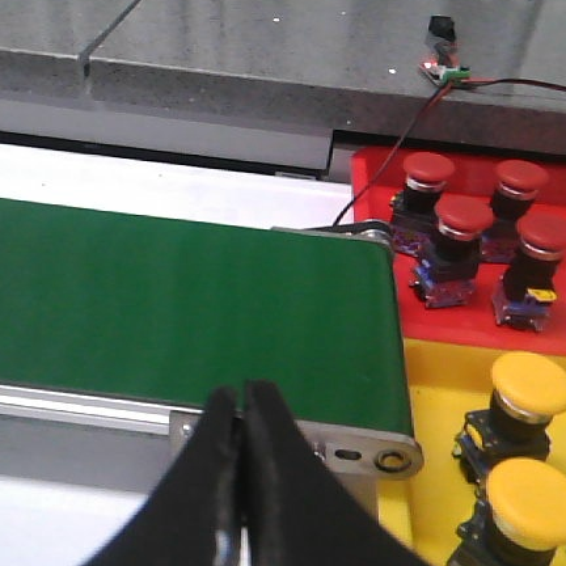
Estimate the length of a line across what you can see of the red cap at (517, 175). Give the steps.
True size ≈ 3.6 cm
Edges: (497, 175), (548, 175)
Apparent size = 548 − 497 = 51 px
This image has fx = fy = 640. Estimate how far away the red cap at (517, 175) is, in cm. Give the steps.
Depth = focal length × true size ÷ apparent size = 640 × 3.6 ÷ 51 = 45.2 cm
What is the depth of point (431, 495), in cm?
34.1
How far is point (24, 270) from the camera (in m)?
0.362
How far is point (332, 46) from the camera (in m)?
0.617
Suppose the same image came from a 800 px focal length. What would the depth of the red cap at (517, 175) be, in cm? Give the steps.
Depth = focal length × true size ÷ apparent size = 800 × 3.6 ÷ 51 = 56.5 cm
